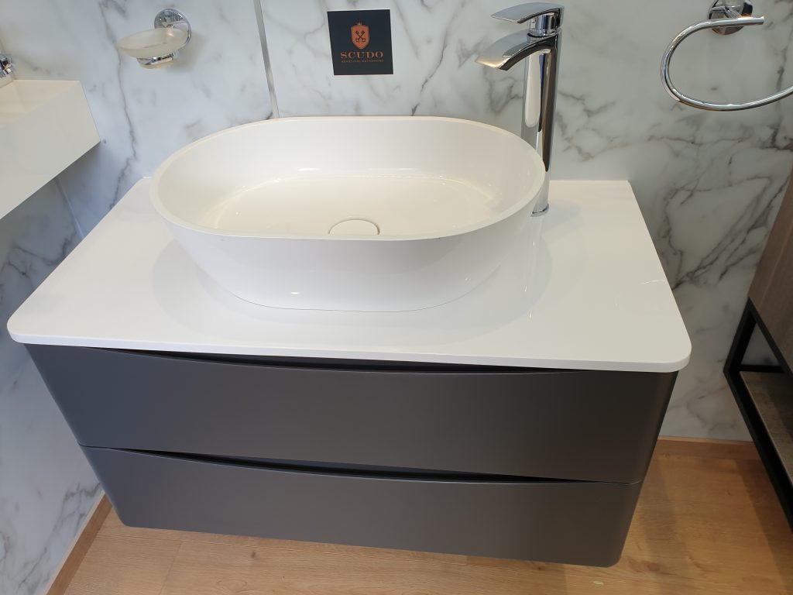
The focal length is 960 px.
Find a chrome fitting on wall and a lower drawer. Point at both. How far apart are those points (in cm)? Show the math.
Chrome fitting on wall: pixel (159, 39), depth ≈ 147.8 cm
Lower drawer: pixel (373, 507), depth ≈ 146.9 cm
Offset in the image plane ≈ 79.1 cm
Depth offset = 147.8 − 146.9 = 0.9 cm
Total distance = √(offset in the image plane² + depth offset²) = √(79.1² + 0.9²) = 79.1 cm
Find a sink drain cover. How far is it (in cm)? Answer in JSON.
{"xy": [355, 228], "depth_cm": 146.2}
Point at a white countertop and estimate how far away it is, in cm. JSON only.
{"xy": [484, 326], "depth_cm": 129.8}
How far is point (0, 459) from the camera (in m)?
1.633
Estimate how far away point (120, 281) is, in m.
1.424
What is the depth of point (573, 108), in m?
1.533
